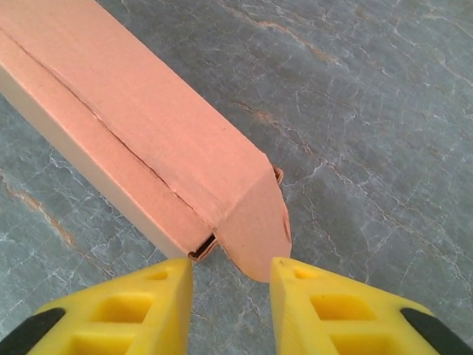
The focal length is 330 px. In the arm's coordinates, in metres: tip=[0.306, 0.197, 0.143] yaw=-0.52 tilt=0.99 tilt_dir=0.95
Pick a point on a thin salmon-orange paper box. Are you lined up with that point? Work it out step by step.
Thin salmon-orange paper box: pixel (166, 159)
Going straight down, the gripper lands at: (231, 274)
Error right in the image ≈ -0.021 m
Error up in the image ≈ 0.031 m
Image right, in the arm's axes = (cos(yaw), sin(yaw)) = (cos(-0.52), sin(-0.52)) = (0.868, -0.497)
Image up, in the arm's axes = (-sin(yaw), cos(yaw)) = (0.497, 0.868)
Move = error right * image right + error up * image up = -0.021 * (0.868, -0.497) + 0.031 * (0.497, 0.868) = (-0.003, 0.037) m
New position = tip + move = (0.306, 0.197) + (-0.003, 0.037) = (0.303, 0.234) m
Distance to move = sqrt((-0.003)^2 + 0.037^2) = 0.037 m
Lined up (within 0.02 m)? 0.037 >= 0.02, so no
